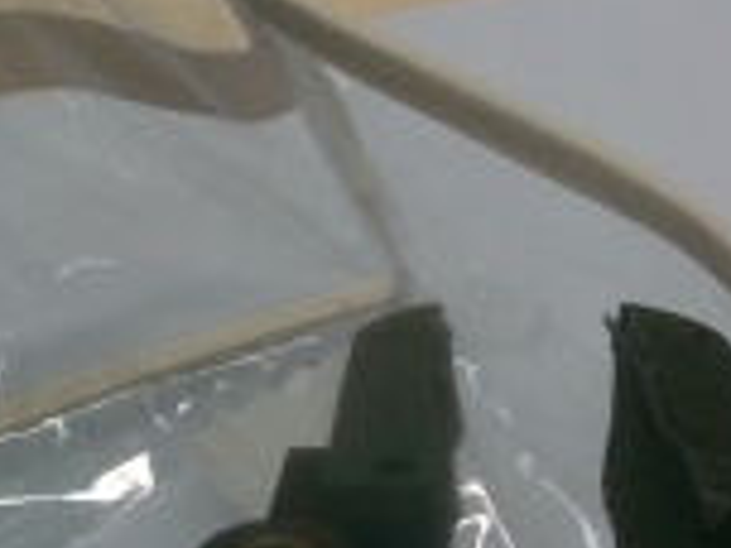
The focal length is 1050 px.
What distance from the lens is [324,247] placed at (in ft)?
1.228

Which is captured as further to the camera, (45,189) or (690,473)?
(45,189)

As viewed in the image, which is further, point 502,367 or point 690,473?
point 502,367

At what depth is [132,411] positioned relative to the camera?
0.337 meters

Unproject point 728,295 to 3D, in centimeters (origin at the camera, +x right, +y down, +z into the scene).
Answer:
(13.7, 0.8, 38.7)

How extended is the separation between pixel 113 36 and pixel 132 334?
0.146 m

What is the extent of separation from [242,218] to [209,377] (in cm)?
6.3

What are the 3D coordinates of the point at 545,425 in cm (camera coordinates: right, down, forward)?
(6.2, 5.2, 35.2)

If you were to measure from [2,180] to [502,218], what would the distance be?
0.177 m

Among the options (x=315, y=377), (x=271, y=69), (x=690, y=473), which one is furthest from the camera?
(x=315, y=377)

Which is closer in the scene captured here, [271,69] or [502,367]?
[271,69]

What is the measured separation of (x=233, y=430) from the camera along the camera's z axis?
13.30 inches

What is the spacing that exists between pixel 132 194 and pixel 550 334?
0.510 ft

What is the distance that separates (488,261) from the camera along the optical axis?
38.0 centimetres

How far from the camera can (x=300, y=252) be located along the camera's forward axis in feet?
1.221

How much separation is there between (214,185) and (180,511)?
120 millimetres

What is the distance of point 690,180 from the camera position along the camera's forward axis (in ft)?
1.342

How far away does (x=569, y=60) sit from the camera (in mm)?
430

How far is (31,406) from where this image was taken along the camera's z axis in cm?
33.4

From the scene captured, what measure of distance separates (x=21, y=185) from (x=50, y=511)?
0.115 m

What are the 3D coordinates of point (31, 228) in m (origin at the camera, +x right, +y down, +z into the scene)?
(-0.113, -0.015, 0.363)

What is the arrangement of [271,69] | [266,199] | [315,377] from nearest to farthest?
1. [271,69]
2. [315,377]
3. [266,199]

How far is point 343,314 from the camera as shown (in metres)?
0.357
